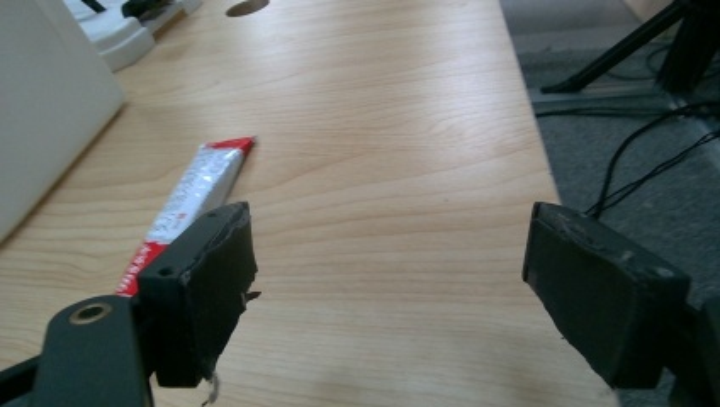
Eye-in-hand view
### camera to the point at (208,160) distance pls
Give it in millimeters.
Roughly 198 mm.

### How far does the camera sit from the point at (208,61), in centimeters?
31.5 cm, roughly.

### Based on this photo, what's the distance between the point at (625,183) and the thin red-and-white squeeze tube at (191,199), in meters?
About 1.022 m.

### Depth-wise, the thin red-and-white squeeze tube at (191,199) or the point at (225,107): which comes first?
I'd say the thin red-and-white squeeze tube at (191,199).

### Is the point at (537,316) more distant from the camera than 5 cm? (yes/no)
yes

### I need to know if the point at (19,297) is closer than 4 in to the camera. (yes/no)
no

